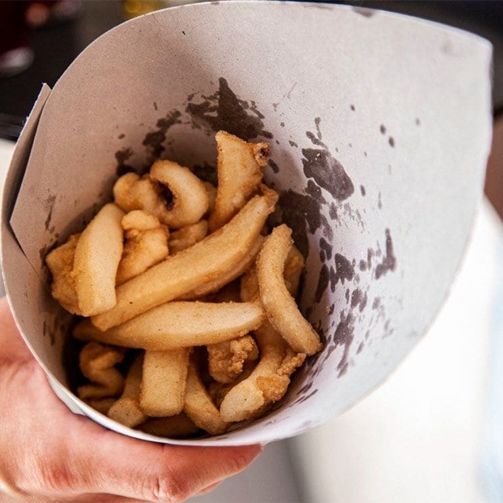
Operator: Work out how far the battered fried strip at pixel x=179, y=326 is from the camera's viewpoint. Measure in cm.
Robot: About 32.8 cm.
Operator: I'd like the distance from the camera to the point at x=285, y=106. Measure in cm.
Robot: About 32.8 cm.
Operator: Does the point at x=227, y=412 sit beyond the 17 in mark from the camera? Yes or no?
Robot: No.
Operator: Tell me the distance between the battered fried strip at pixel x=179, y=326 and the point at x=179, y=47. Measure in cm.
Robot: About 11.2 cm.
